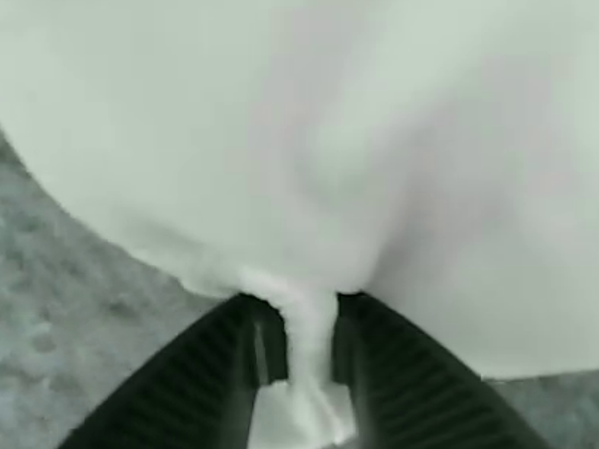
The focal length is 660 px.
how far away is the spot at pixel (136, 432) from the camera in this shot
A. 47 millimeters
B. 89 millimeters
B
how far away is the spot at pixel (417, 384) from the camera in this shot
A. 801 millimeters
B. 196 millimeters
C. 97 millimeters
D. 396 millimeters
C
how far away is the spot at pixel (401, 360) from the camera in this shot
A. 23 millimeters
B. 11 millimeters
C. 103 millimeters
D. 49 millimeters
C
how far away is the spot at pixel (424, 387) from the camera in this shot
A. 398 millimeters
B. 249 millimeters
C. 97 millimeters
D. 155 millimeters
C
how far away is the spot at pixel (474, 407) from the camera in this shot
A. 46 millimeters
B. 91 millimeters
B
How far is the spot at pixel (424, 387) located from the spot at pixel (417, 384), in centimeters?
0.1 centimeters
